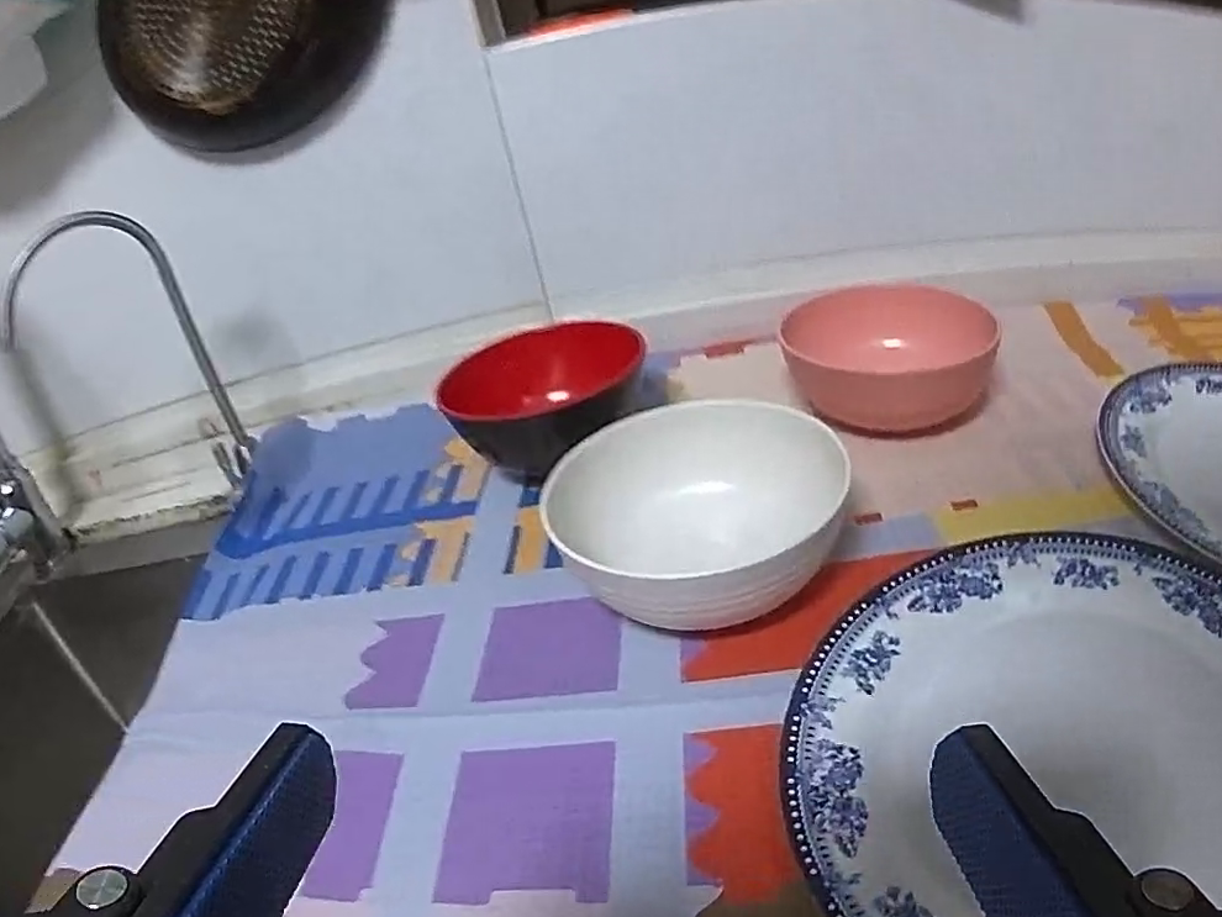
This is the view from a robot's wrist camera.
**Question:** Hey, how wide's the white bowl in mm? Leave out the unit.
**Answer:** 120

